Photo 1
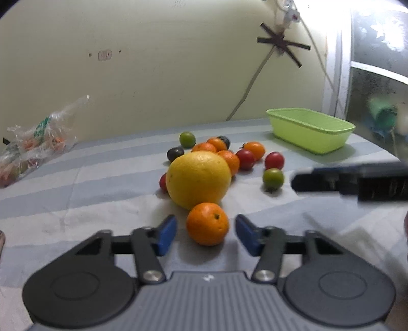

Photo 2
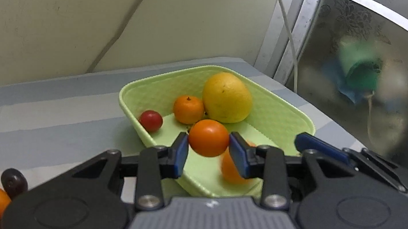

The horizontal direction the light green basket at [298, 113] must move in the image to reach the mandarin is left.
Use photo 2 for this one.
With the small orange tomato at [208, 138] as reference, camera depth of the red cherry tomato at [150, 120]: farther.
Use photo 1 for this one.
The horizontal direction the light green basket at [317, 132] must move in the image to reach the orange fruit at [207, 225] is left.
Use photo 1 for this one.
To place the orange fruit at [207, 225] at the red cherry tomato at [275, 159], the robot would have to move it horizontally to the right in the image.
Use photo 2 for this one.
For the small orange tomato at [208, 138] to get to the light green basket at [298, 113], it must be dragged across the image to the right.
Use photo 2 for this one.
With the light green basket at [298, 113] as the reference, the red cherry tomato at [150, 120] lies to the left in the picture.
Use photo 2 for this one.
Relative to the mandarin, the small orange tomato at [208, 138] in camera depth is closer.
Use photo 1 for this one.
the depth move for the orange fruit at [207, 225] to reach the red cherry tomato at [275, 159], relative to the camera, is farther
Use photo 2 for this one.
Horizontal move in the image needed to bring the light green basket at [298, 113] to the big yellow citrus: left.
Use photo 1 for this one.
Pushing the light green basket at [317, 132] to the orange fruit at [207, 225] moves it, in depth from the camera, closer
